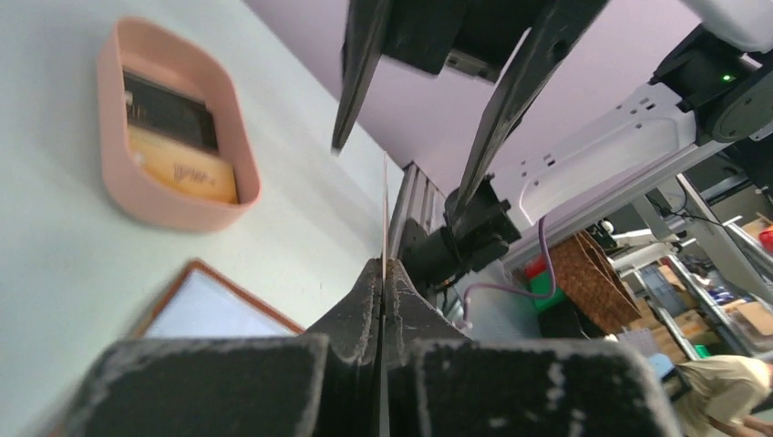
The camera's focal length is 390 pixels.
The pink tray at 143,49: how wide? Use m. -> Approximately 0.111 m.
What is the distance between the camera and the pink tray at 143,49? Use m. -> Approximately 0.334 m.
